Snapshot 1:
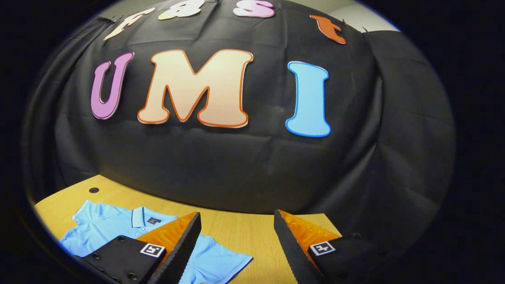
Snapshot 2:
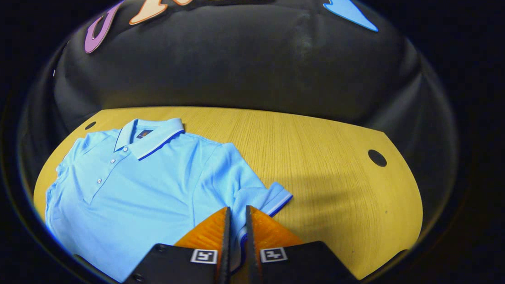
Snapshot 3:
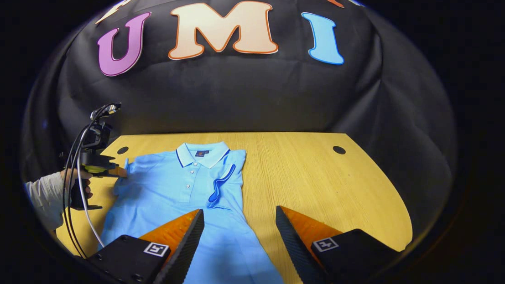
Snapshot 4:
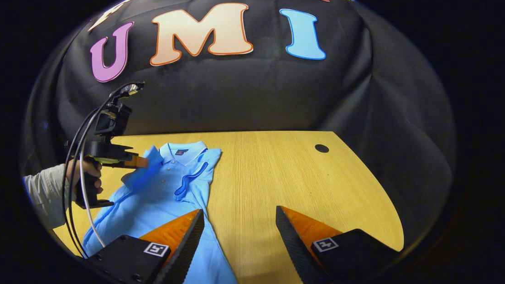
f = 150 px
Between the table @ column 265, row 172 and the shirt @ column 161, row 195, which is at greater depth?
It would be the table.
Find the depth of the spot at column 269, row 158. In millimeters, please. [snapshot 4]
It's 438 millimeters away.
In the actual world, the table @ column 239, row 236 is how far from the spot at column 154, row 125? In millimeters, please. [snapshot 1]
The distance is about 467 millimeters.
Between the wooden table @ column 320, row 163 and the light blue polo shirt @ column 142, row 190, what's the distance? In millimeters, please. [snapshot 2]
Estimated: 262 millimeters.
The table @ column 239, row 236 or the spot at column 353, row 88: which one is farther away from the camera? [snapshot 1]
The spot at column 353, row 88, I'd say.
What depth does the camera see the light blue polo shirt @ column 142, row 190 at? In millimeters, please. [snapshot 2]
The light blue polo shirt @ column 142, row 190 sits about 140 millimeters away.
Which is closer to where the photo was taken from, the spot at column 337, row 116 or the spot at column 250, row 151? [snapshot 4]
The spot at column 250, row 151 is closer to the camera.
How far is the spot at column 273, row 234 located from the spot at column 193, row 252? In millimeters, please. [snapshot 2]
approx 58 millimeters
